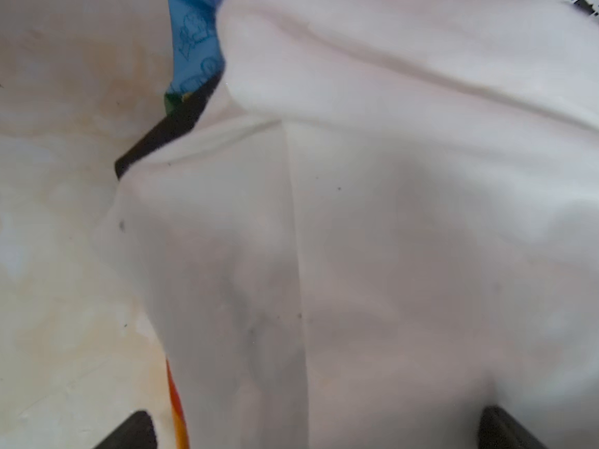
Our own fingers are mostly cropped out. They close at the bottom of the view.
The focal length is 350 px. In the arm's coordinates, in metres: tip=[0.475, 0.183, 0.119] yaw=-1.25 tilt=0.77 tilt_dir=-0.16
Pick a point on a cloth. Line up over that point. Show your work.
Cloth: pixel (194, 10)
Going straight down, the gripper lands at: (235, 371)
Gap right in the image ≈ -0.036 m
Gap up in the image ≈ 0.163 m
Image right, in the arm's axes = (cos(yaw), sin(yaw)) = (cos(-1.25), sin(-1.25)) = (0.315, -0.949)
Image up, in the arm's axes = (-sin(yaw), cos(yaw)) = (0.949, 0.315)
Move = gap right × image right + gap up × image up = -0.036 × (0.315, -0.949) + 0.163 × (0.949, 0.315) = (0.143, 0.086) m
New position = tip + move = (0.475, 0.183) + (0.143, 0.086) = (0.618, 0.269) m
Distance to move = √(0.143² + 0.086²) = 0.167 m
Already lined up (within 0.02 m)? 0.167 ≥ 0.02, so no
